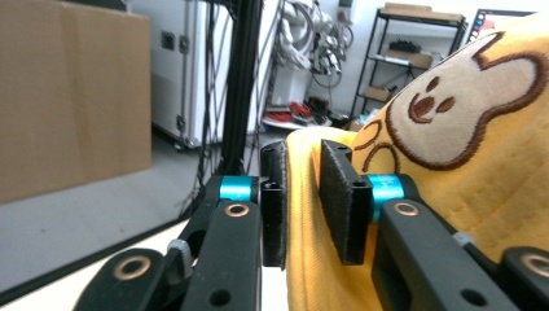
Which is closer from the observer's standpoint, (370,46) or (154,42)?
(154,42)

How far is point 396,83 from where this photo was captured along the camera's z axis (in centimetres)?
301.9

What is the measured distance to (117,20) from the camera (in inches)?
54.52

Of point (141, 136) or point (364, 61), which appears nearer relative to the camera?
point (141, 136)

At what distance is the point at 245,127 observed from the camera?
1.271 m

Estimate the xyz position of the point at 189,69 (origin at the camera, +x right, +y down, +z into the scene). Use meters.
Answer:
(-0.526, -0.534, 1.748)

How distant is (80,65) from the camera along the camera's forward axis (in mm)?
1344

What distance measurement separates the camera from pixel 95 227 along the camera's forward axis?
130.7 centimetres

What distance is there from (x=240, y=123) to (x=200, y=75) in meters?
0.679

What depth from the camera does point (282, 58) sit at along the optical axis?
2.714m

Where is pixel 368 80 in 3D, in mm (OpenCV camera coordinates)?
(1059, -835, 3164)

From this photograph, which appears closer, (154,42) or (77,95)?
(77,95)

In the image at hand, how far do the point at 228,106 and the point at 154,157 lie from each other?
1034 millimetres

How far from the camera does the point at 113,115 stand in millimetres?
1537

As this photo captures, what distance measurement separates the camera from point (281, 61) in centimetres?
274.3

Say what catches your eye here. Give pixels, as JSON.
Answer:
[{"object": "embroidered bunny", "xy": [453, 123]}]

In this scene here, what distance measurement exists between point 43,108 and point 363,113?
106.12 inches

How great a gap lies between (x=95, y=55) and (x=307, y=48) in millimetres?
1870
